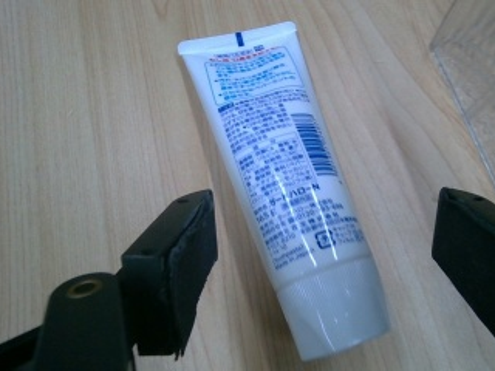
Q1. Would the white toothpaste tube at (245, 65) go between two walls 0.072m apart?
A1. yes

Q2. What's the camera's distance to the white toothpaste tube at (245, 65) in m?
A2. 0.157

